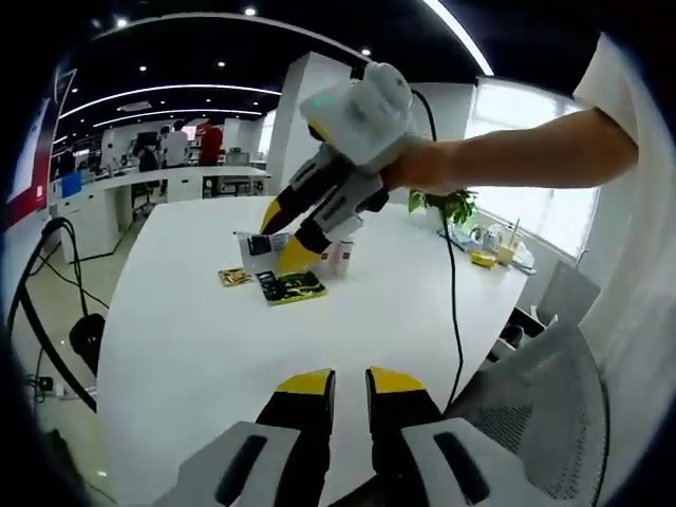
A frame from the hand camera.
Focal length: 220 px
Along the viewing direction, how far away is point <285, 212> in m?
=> 0.227
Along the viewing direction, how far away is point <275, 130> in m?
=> 2.564
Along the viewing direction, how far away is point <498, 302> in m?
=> 0.531
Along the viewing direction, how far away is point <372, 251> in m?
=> 0.665
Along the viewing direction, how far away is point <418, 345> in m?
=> 0.335
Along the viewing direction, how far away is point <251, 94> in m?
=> 3.950
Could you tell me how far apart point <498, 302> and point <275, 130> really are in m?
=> 3.205
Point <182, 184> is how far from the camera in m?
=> 1.627
